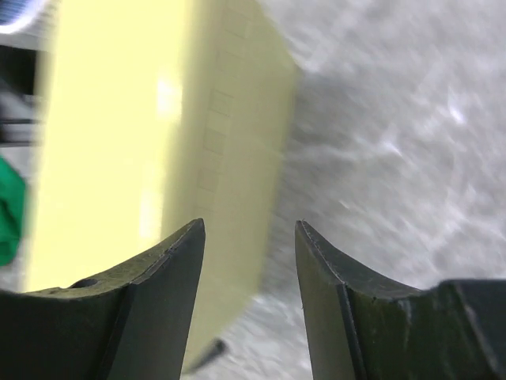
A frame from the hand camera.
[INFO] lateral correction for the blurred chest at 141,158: left
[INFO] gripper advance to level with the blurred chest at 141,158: 0.057 m
